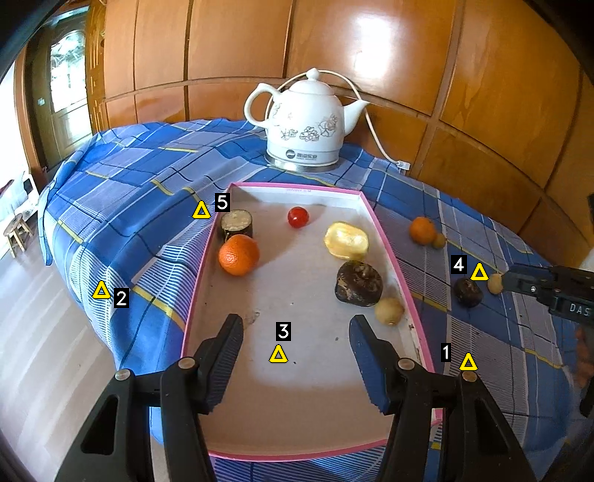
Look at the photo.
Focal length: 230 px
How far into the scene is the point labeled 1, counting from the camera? Around 17.9 cm
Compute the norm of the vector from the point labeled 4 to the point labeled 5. Around 45.0 cm
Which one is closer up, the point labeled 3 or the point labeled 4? The point labeled 3
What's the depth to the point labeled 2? Around 18.4 cm
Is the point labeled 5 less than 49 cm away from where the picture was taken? Yes
